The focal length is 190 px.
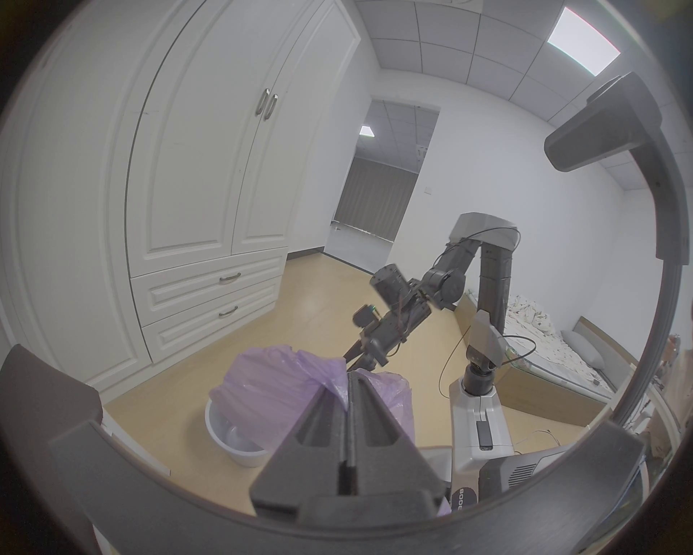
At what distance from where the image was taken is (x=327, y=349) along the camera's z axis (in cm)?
103.6

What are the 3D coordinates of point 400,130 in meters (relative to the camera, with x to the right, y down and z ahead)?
(1.255, -3.460, 3.571)

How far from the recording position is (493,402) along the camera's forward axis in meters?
0.36

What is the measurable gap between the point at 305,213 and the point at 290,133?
53.68 inches

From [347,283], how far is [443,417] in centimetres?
153.1

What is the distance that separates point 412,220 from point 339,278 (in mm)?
1168

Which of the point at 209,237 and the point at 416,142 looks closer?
the point at 209,237

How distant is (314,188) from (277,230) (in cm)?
127.2

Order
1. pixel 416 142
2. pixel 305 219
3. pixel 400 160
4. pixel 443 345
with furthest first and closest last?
pixel 400 160 → pixel 416 142 → pixel 305 219 → pixel 443 345

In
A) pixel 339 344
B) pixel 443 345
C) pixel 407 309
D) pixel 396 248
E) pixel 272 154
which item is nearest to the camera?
pixel 407 309

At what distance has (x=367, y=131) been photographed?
4.15m

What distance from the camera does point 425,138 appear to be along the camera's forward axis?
3.46 metres

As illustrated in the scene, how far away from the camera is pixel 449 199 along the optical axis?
1.98 m

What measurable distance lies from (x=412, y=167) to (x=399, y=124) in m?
1.58

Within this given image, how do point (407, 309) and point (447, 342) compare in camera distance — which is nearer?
point (407, 309)

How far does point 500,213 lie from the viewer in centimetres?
176.4

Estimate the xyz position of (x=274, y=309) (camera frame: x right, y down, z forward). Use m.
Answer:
(-0.490, 0.206, 1.213)

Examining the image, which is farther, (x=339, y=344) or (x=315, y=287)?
(x=315, y=287)

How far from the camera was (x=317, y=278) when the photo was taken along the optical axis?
191.5 cm

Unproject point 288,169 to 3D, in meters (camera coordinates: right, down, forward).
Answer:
(-0.269, -0.512, 0.778)

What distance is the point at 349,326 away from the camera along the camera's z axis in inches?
51.92

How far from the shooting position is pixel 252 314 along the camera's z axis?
1002mm

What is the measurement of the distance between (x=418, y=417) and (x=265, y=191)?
1286 mm
